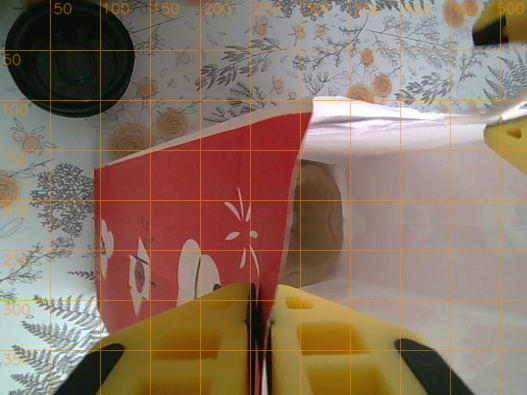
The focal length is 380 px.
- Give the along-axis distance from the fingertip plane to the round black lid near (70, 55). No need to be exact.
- Approximately 24 cm.
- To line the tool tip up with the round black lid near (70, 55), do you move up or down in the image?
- That's a move up.
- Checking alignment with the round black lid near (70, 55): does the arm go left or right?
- It's left for the round black lid near (70, 55).
